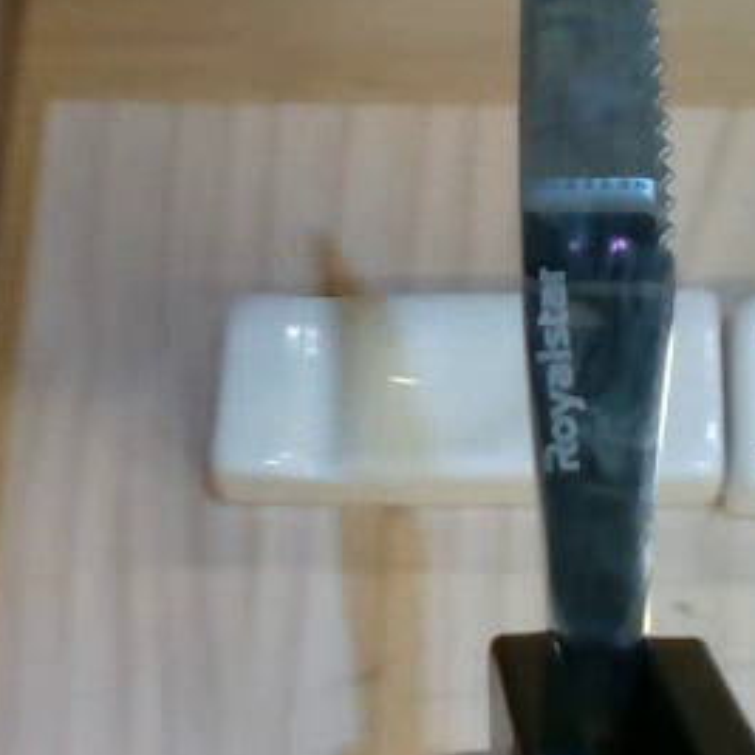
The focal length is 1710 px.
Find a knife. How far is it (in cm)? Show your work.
Location: (595, 125)
Edges: (521, 204), (668, 199)
Apparent span = √((668 − 521)² + (204 − 199)²) = 147 px
Actual span ≈ 1.4 cm
Depth = focal length × actual span / apparent span = 1710 × 1.4 / 147 = 16.3 cm
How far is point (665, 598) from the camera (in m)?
0.357
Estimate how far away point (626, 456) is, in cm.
17.5
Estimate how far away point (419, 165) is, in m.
0.387
